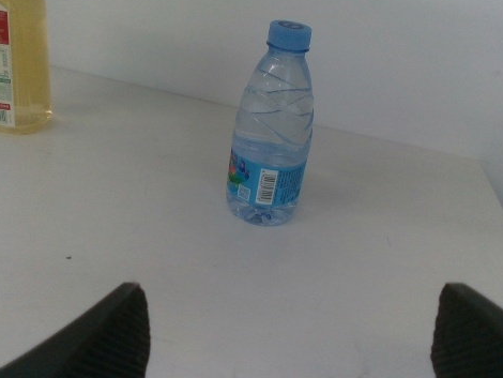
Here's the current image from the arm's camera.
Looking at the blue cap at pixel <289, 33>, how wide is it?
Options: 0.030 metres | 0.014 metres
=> 0.030 metres
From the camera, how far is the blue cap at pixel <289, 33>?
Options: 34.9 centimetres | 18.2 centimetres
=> 34.9 centimetres
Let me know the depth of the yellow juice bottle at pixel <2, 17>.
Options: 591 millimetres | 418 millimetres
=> 418 millimetres
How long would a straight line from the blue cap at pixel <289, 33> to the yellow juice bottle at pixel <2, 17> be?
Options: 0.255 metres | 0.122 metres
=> 0.255 metres
